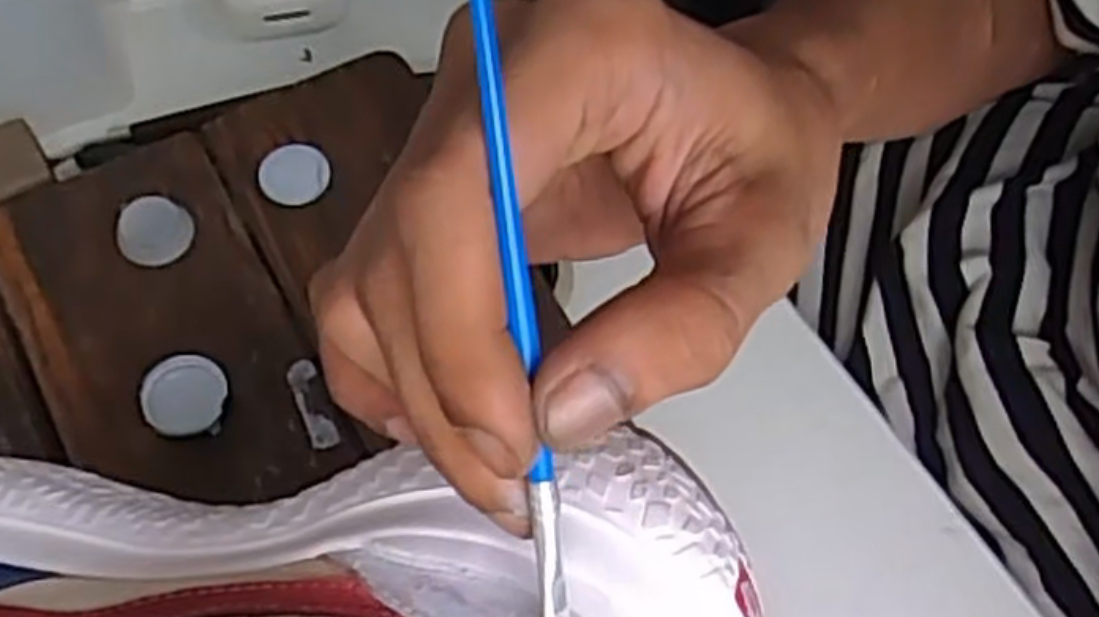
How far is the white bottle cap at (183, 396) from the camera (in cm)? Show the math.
Endpoints: (138, 396), (229, 396)
Real size ≈ 3.2 cm
Size in the image = 229 - 138 = 91 px
Focal length ≈ 1100 px
Depth = focal length × real size / size in the image = 1100 × 3.2 / 91 = 38.7 cm
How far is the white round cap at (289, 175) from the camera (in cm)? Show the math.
Endpoints: (256, 175), (331, 175)
Real size ≈ 2.9 cm
Size in the image = 331 - 256 = 75 px
Depth = focal length × real size / size in the image = 1100 × 2.9 / 75 = 42.5 cm
